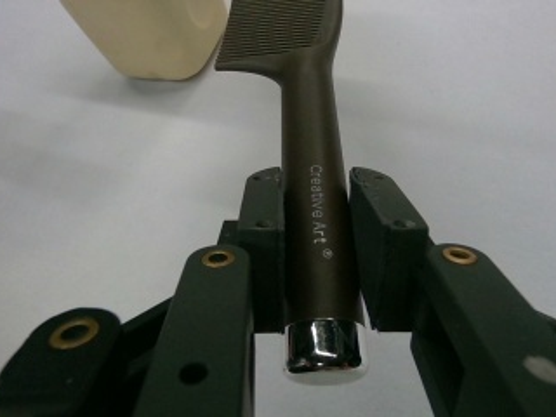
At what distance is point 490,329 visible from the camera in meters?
0.05

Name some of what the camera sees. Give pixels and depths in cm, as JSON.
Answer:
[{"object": "handle", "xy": [313, 181], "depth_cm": 9.3}, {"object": "cup", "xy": [153, 30], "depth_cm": 24.2}]

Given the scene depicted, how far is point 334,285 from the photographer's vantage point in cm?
8.1

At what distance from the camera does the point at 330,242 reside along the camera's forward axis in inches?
3.38

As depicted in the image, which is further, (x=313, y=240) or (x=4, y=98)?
(x=4, y=98)

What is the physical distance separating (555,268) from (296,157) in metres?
0.15

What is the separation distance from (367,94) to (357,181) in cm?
16.9

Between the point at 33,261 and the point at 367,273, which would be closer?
the point at 367,273

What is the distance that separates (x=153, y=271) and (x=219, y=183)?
0.07m

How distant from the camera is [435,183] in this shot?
0.665ft

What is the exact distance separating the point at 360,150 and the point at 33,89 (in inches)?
11.56

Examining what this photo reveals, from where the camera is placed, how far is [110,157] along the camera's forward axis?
0.27 metres

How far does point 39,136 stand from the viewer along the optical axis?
0.991ft

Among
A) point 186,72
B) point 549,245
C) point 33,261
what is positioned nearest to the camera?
point 549,245

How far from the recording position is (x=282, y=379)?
0.18 metres

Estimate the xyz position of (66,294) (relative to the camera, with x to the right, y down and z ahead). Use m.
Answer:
(-0.125, 0.051, 0.227)

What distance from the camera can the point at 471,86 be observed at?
0.741 feet

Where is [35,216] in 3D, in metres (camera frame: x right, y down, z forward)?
(-0.166, 0.005, 0.263)
